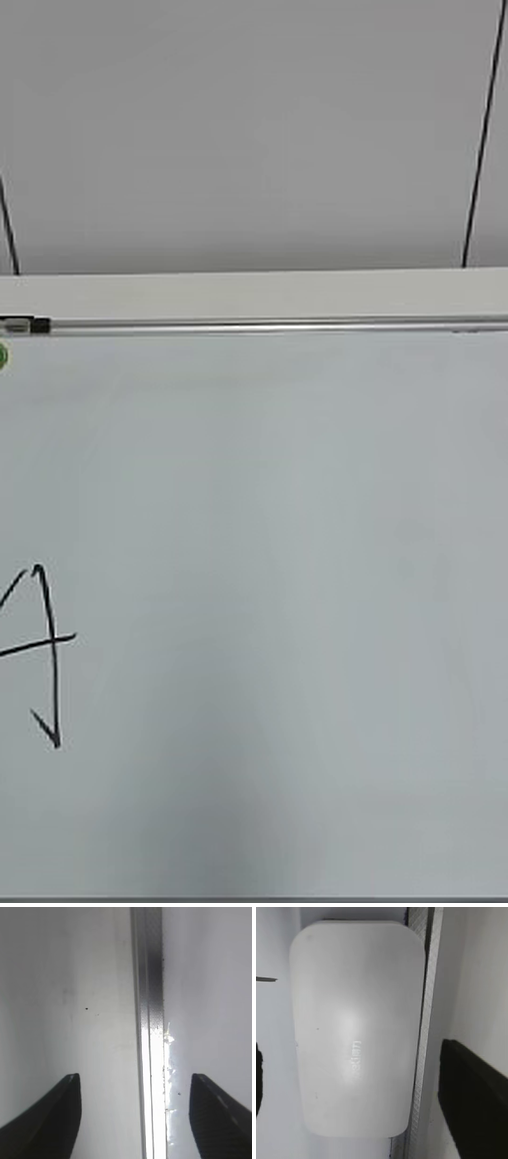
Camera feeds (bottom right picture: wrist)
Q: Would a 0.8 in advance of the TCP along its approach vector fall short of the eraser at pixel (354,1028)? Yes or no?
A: Yes
